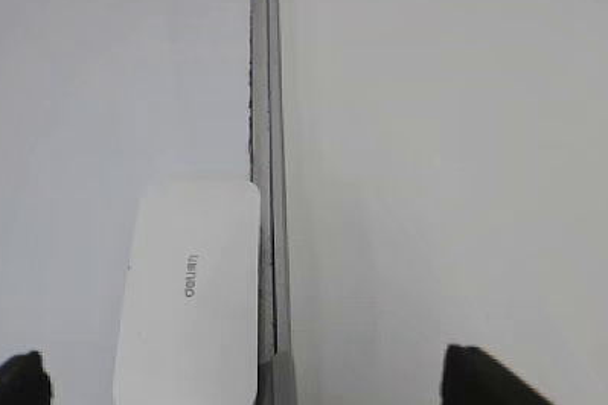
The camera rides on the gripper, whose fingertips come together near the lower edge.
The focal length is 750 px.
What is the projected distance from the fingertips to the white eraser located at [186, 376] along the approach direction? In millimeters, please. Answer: 180
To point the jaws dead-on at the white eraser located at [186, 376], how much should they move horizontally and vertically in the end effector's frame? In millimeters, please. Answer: left 22 and down 119
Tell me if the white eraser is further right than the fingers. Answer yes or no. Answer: no
